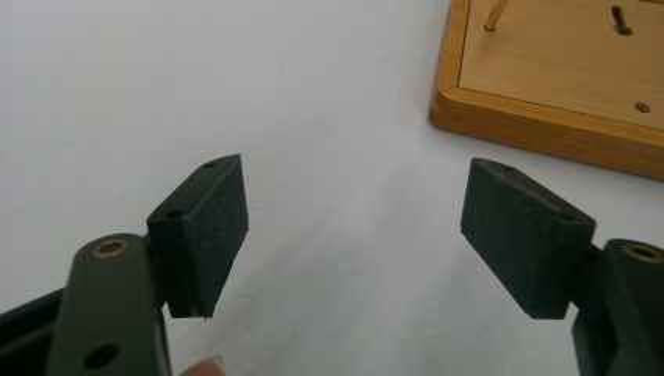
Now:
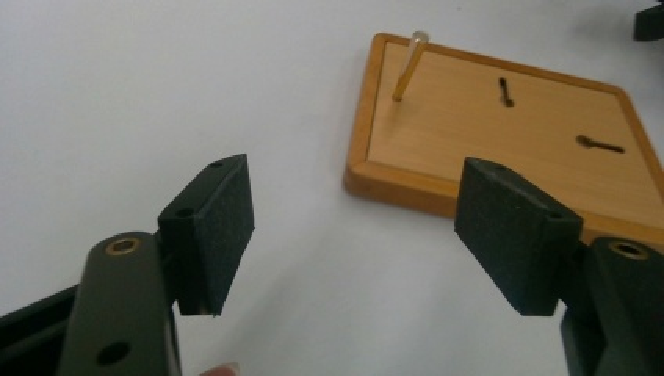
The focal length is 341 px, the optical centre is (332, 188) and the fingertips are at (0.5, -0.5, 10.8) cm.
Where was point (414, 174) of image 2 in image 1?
[512, 101]
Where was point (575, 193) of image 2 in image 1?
out of view
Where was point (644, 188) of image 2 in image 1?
out of view
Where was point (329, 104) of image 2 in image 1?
[411, 42]
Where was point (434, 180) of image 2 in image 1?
[536, 107]
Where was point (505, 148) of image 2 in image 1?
[621, 76]
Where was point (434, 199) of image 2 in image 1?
[535, 128]
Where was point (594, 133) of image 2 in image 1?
out of view
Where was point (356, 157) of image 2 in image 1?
[446, 83]
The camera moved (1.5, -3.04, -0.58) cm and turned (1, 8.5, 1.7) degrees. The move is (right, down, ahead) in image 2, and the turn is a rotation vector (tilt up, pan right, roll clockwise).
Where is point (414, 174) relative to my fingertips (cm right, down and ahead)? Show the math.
In image 1: (512, 101)
Lens distortion: small
Corrected for the turn = (512, 101) rotated by (-1, -8.5, -1.7) degrees = (449, 108)
Shift in y = 108 − 174 = -66 px
Pixels from centre = 108 − 188 = -80 px
Depth = (focal length × move down − pixels from centre × move ahead) ÷ shift = (341 × (-3.04) − (-80) × (-0.58)) ÷ (-66) = (-1036.64 − 46.4) ÷ (-66) = -1083.04 ÷ (-66) = 16.4 cm
Right of the camera = (x − centre x) × depth ÷ focal length = (414 − 332) × 16.4 ÷ 341 = 3.9 cm
Down from the camera = (y − centre y) × depth ÷ focal length = (174 − 188) × 16.4 ÷ 341 = -0.7 cm
From the fingertips = (right, down, depth) − fingertips = (3.9, -0.7, 16.4) − (0.5, -0.5, 10.8) = (3.4, -0.2, 5.6) cm
Between the fingers? no
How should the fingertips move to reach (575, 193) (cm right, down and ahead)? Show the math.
In image 1: out of view, so can't triangulate
Estimated depth ≈ 16.7 cm
Right of the camera = (x − centre x) × depth ÷ focal length = (575 − 332) × 16.7 ÷ 341 = 11.9 cm
Down from the camera = (y − centre y) × depth ÷ focal length = (193 − 188) × 16.7 ÷ 341 = 0.2 cm
From the fingertips = (right, down, depth) − fingertips = (11.9, 0.2, 16.7) − (0.5, -0.5, 10.8) = (11.4, 0.7, 5.9) cm
Between the fingers? no
